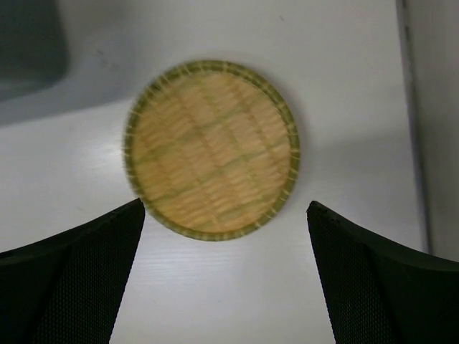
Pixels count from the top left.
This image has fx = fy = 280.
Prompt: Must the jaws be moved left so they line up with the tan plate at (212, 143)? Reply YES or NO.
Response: YES

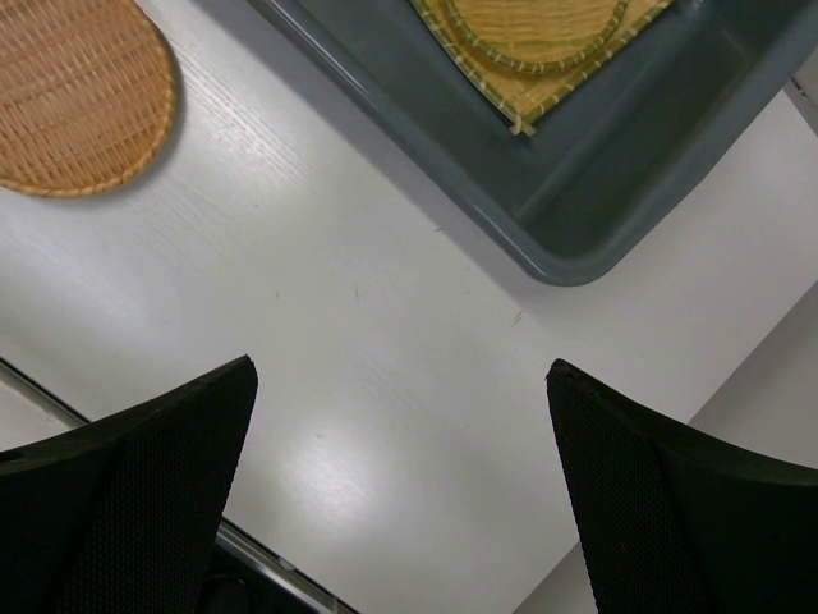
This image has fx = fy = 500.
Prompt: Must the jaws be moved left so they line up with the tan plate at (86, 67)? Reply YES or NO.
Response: YES

